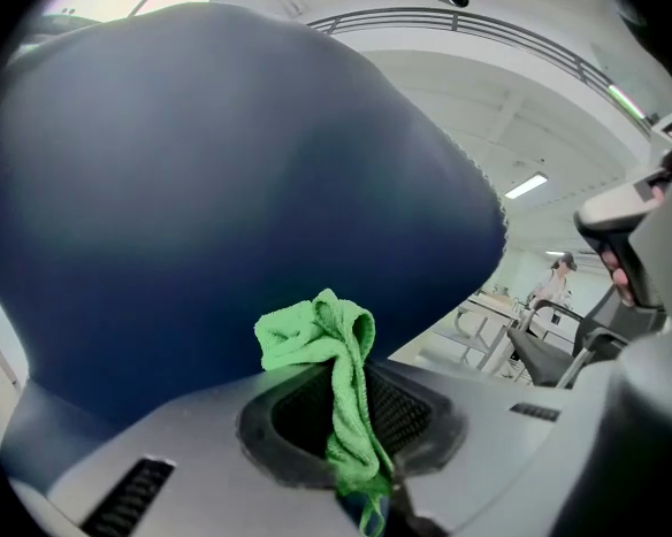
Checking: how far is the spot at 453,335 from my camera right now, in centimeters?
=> Looks like 113.6 centimeters.
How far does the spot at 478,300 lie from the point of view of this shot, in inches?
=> It's roughly 38.0 inches from the lens.
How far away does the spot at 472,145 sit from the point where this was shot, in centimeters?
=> Approximately 198.6 centimeters.
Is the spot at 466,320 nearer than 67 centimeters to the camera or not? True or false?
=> false
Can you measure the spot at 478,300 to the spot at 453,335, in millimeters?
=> About 351 millimeters.
